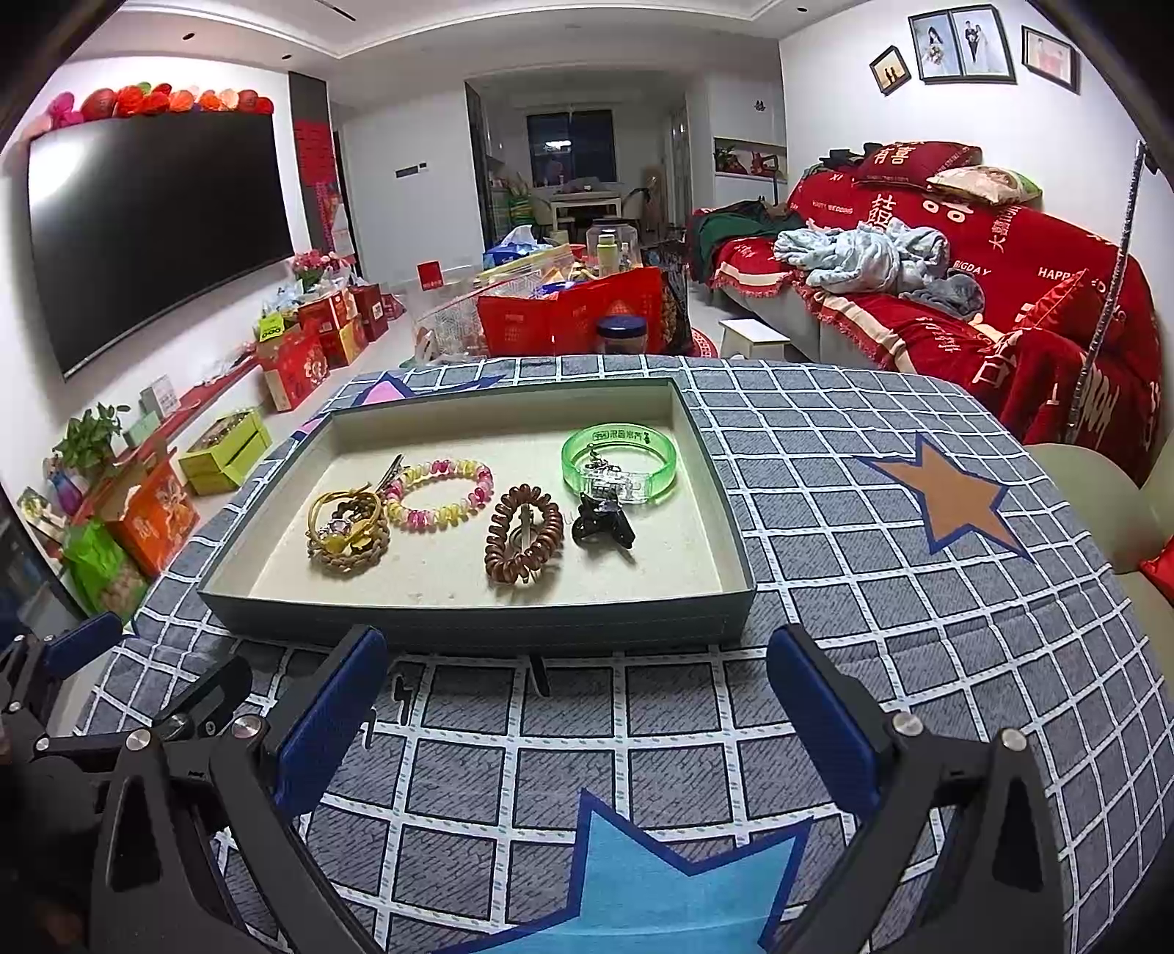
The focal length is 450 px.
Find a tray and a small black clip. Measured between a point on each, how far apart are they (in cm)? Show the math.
Tray: at (422, 571), depth: about 23.8 cm
Small black clip: at (605, 514), depth: about 24.0 cm
Gap across the image: about 10.6 cm
Depth gap = 24.0 - 23.8 = 0.2 cm
Straight-line distance = sqrt(gap across the image^2 + depth gap^2) = sqrt(10.6^2 + 0.2^2) = 10.6 cm
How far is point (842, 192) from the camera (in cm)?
171.1
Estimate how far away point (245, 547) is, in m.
0.23
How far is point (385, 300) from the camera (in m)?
2.78
